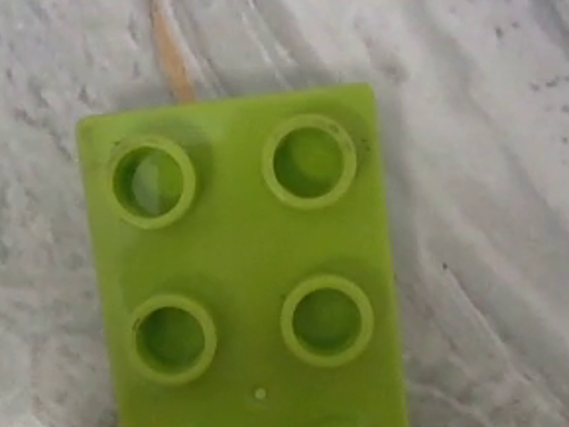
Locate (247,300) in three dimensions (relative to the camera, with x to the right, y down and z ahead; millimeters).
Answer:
(-4, 9, 82)

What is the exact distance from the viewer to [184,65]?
3.59 inches

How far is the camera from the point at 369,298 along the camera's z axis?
82 mm

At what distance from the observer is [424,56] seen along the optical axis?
0.298ft

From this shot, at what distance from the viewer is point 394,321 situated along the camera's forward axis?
0.082 meters

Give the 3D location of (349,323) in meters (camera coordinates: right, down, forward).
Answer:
(0.007, 0.012, 0.082)

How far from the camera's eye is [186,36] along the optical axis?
9.1cm

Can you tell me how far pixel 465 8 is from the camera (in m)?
0.091

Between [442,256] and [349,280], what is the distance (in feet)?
0.049

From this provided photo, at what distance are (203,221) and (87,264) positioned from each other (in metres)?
0.018

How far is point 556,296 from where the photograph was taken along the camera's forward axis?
0.091m

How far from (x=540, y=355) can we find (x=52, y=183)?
0.202ft

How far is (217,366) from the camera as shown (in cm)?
8.2

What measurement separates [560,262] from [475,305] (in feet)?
0.037

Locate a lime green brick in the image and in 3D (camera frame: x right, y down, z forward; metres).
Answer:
(252, 402), at (-0.003, 0.021, 0.082)
